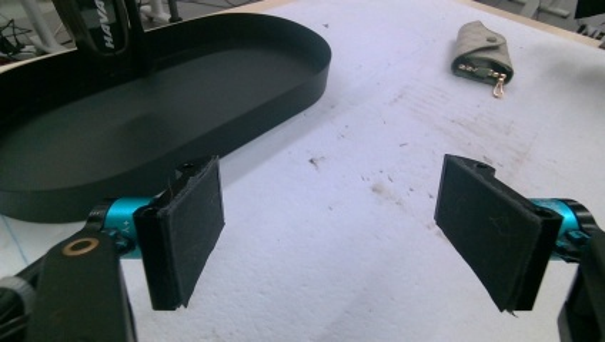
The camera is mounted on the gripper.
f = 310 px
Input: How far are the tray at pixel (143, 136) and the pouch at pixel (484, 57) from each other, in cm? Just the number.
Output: 34.9
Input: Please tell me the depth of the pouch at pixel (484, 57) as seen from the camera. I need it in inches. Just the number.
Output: 13.2
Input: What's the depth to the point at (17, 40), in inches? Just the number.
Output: 60.0
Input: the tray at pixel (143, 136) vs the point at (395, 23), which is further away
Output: point at (395, 23)
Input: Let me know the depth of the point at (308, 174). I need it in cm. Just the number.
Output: 22.5
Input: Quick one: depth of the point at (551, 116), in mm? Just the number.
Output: 316
